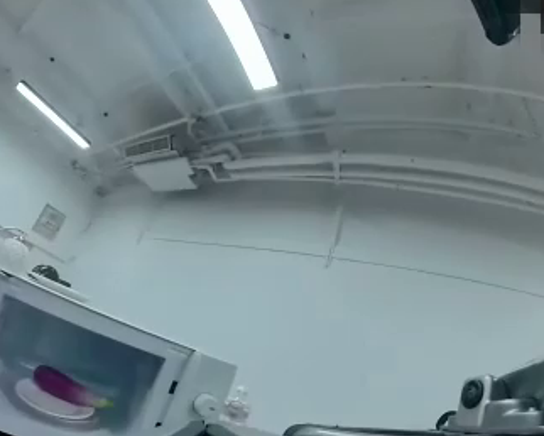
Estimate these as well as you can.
Q1. How far are the purple eggplant located at column 66, row 381 and the spot at pixel column 252, row 370 from each other?
A1. 1.87 m

Q2. How far are the spot at pixel column 419, row 168 and the spot at pixel column 110, row 191 from each other?
A2. 4.76 m

Q3. How far are the spot at pixel column 353, row 76 and the spot at pixel column 32, row 207 from each other?
A3. 4.55 m

Q4. How far are the spot at pixel column 51, row 176 and the spot at pixel column 4, row 190 from each other?
A4. 0.83 m

Q5. what is distance of the purple eggplant located at column 66, row 381 to the camera
A5. 0.26 m

Q6. Which one's nearer, the spot at pixel column 353, row 76 or the spot at pixel column 32, row 207?
A6. The spot at pixel column 353, row 76

Q7. please estimate depth for the spot at pixel column 110, row 191
A7. 4.33 m

